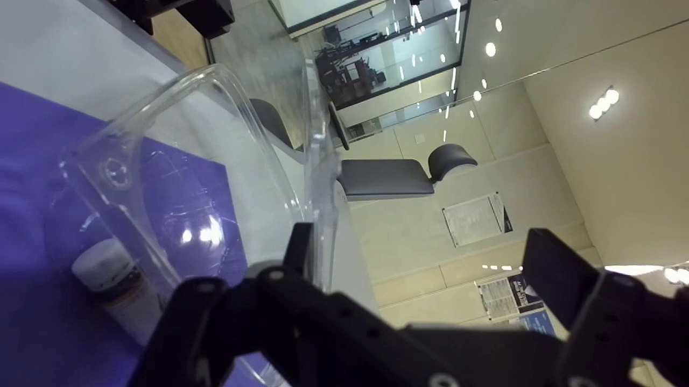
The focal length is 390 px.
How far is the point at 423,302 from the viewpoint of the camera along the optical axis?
4970mm

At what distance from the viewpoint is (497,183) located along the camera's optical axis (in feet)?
16.582

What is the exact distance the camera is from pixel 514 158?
5062 mm

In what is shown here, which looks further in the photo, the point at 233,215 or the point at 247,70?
the point at 247,70

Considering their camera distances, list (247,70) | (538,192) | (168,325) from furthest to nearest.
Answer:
(538,192) > (247,70) > (168,325)

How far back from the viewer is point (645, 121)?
10.185ft

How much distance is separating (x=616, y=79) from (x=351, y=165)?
2852mm

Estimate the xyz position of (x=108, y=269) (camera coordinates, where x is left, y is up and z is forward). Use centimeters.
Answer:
(10.4, -3.3, 17.3)

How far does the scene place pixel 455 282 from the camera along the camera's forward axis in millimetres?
4936

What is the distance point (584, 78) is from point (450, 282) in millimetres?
2692

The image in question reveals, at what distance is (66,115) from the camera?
202 millimetres

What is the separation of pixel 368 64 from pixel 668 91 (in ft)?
13.244

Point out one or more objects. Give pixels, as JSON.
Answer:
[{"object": "lid", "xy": [320, 162]}]

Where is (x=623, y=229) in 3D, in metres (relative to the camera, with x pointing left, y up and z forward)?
(-2.707, -0.334, 3.873)

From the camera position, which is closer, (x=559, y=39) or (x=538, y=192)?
(x=559, y=39)

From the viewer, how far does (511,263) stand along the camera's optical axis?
4855 mm

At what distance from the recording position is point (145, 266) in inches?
7.49
